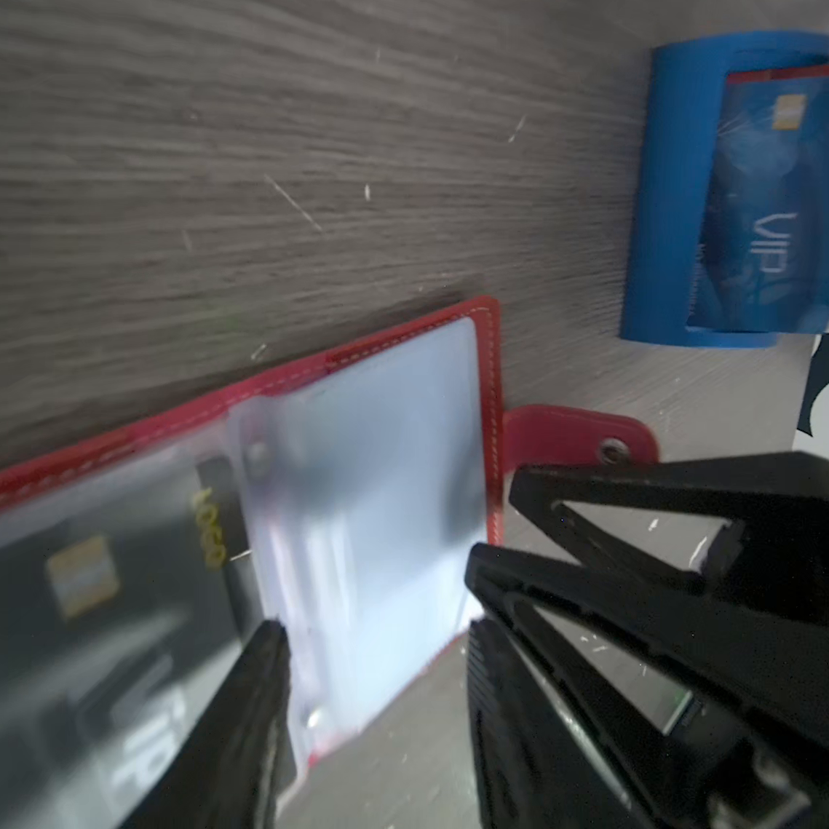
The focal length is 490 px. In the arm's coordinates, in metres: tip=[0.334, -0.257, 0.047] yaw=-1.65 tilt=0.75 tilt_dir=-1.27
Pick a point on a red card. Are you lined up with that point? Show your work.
Red card: pixel (807, 70)
Where the gripper would land if it went straight down: (309, 609)
Gap right in the picture: about 0.183 m
Gap up in the picture: about 0.131 m
Picture right, in the arm's axes = (cos(yaw), sin(yaw)) = (cos(-1.65), sin(-1.65)) = (-0.079, -0.997)
Picture up, in the arm's axes = (-sin(yaw), cos(yaw)) = (0.997, -0.079)
Move = gap right * picture right + gap up * picture up = 0.183 * (-0.079, -0.997) + 0.131 * (0.997, -0.079) = (0.116, -0.193) m
Target = tip + move = (0.334, -0.257) + (0.116, -0.193) = (0.450, -0.450) m
Distance to move = sqrt(0.116^2 + (-0.193)^2) = 0.225 m
Lined up (within 0.02 m)? 0.225 >= 0.02, so no
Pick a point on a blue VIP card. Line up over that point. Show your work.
Blue VIP card: pixel (771, 207)
Where the gripper would land if it went straight down: (309, 609)
Gap right in the picture: about 0.182 m
Gap up in the picture: about 0.089 m
Picture right, in the arm's axes = (cos(yaw), sin(yaw)) = (cos(-1.65), sin(-1.65)) = (-0.079, -0.997)
Picture up, in the arm's axes = (-sin(yaw), cos(yaw)) = (0.997, -0.079)
Move = gap right * picture right + gap up * picture up = 0.182 * (-0.079, -0.997) + 0.089 * (0.997, -0.079) = (0.074, -0.188) m
Target = tip + move = (0.334, -0.257) + (0.074, -0.188) = (0.408, -0.445) m
Distance to move = sqrt(0.074^2 + (-0.188)^2) = 0.202 m
Lined up to begin with (within 0.02 m)? 0.202 >= 0.02, so no
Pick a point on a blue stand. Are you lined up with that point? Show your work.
Blue stand: pixel (672, 183)
Where the gripper would land if it went straight down: (309, 609)
Gap right in the picture: about 0.161 m
Gap up in the picture: about 0.097 m
Picture right, in the arm's axes = (cos(yaw), sin(yaw)) = (cos(-1.65), sin(-1.65)) = (-0.079, -0.997)
Picture up, in the arm's axes = (-sin(yaw), cos(yaw)) = (0.997, -0.079)
Move = gap right * picture right + gap up * picture up = 0.161 * (-0.079, -0.997) + 0.097 * (0.997, -0.079) = (0.084, -0.168) m
Target = tip + move = (0.334, -0.257) + (0.084, -0.168) = (0.418, -0.425) m
Distance to move = sqrt(0.084^2 + (-0.168)^2) = 0.188 m
Lined up (within 0.02 m)? 0.188 >= 0.02, so no
